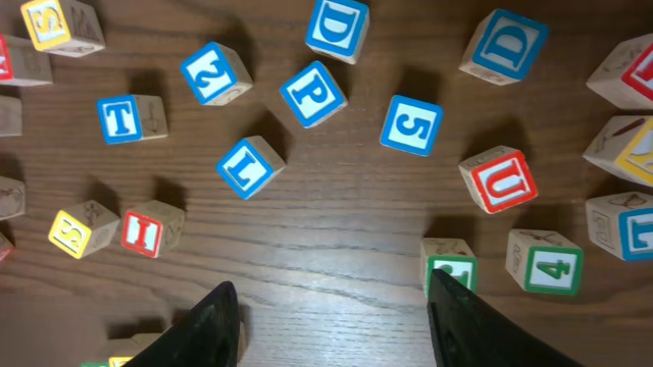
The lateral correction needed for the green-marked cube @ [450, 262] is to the right.
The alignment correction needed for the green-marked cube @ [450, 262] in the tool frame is 7.9 cm to the right and 6.1 cm down.
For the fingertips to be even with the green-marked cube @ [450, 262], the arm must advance 9.6 cm.
